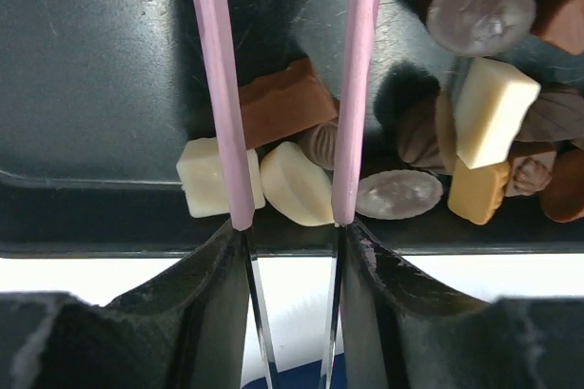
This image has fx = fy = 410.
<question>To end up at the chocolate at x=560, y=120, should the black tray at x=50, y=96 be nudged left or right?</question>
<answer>right</answer>
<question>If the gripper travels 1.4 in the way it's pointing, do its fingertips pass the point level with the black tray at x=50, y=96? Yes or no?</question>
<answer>Yes</answer>
